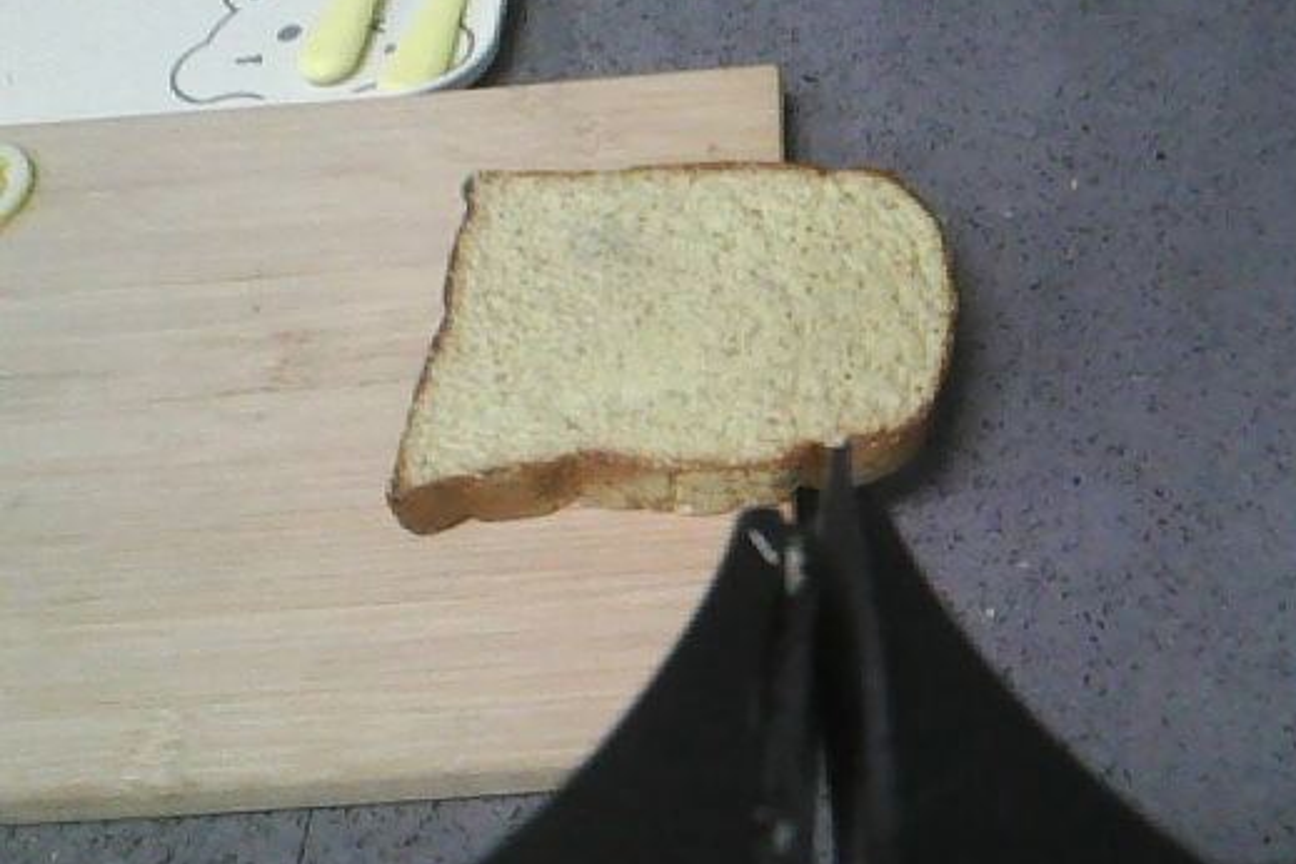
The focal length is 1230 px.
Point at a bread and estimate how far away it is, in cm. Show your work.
Pixel: (662, 338)
Opposite edges: (430, 353), (949, 334)
Size in pixels = √((949 − 430)² + (353 − 334)²) = 519 px
Actual size ≈ 13.8 cm
Depth = focal length × actual size ÷ size in pixels = 1230 × 13.8 ÷ 519 = 32.7 cm
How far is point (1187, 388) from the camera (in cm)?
34.2
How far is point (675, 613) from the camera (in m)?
0.29
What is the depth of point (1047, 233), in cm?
38.5
